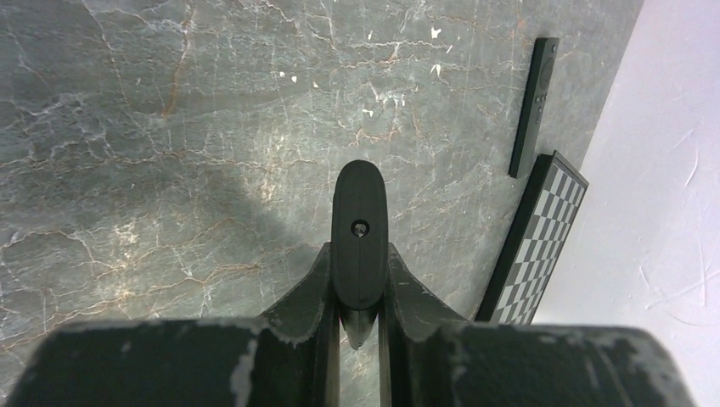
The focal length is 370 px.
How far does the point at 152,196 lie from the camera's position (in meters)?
0.146

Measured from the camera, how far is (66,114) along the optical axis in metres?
0.119

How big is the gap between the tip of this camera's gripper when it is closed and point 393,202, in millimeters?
127

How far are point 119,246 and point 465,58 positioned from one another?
25.7 centimetres

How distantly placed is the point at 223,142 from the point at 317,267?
0.081 meters

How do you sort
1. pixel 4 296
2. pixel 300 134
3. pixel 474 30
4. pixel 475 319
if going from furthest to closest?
pixel 475 319
pixel 474 30
pixel 300 134
pixel 4 296

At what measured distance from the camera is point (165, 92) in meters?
0.138

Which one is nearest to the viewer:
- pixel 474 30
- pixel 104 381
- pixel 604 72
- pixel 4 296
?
pixel 104 381

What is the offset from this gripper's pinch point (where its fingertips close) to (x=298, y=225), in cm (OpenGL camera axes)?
(-3.7, 0.7, -6.1)

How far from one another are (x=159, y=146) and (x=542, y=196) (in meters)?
0.477

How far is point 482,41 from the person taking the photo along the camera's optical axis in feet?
0.958

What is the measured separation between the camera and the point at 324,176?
21.3cm

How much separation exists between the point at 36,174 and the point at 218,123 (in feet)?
0.209

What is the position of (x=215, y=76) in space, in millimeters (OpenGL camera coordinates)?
(-62, 52, -149)

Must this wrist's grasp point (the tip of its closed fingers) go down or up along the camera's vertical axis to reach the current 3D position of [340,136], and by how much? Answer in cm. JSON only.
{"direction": "up", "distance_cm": 5.8}

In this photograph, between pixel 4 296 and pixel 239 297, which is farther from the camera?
pixel 239 297

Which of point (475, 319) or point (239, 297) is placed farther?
point (475, 319)

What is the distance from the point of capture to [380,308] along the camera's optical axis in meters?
0.100

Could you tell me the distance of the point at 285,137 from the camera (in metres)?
0.184

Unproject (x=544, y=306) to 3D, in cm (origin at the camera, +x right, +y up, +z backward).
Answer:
(37.8, -21.6, -77.2)

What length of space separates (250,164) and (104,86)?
6.5 centimetres

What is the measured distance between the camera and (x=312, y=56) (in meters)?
0.180

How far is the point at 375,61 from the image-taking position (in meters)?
0.212

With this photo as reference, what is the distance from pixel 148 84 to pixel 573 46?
0.490 metres

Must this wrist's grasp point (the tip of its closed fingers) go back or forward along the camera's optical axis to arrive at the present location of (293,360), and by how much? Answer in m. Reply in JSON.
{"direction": "back", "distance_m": 0.102}

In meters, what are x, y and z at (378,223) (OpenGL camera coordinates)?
(0.003, -0.005, -0.099)

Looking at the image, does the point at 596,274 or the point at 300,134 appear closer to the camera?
the point at 300,134
